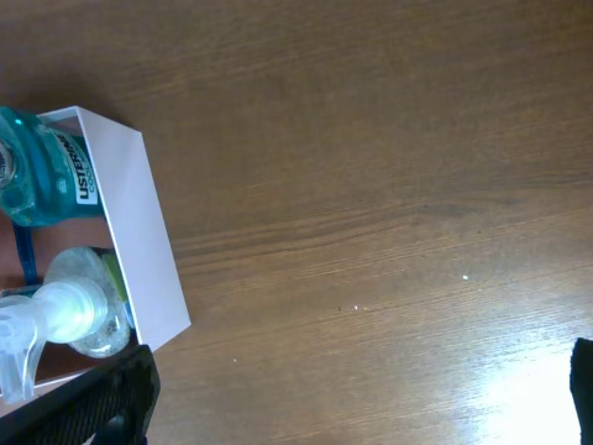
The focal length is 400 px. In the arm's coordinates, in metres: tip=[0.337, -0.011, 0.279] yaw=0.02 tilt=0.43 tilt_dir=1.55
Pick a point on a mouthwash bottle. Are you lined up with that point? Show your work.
Mouthwash bottle: at (24, 161)
Going straight down, the gripper lands at: (343, 259)
Offset right in the picture ≈ -0.199 m
Offset up in the picture ≈ 0.071 m
Picture right, in the arm's axes = (cos(yaw), sin(yaw)) = (cos(0.02), sin(0.02)) = (1.000, 0.020)
Picture up, in the arm's axes = (-sin(yaw), cos(yaw)) = (-0.020, 1.000)
Move = offset right * picture right + offset up * picture up = -0.199 * (1.000, 0.020) + 0.071 * (-0.020, 1.000) = (-0.200, 0.067) m
Target = tip + move = (0.337, -0.011) + (-0.200, 0.067) = (0.137, 0.056) m
Length of the move = sqrt((-0.200)^2 + 0.067^2) = 0.211 m
Lined up (within 0.02 m)? 0.211 >= 0.02, so no
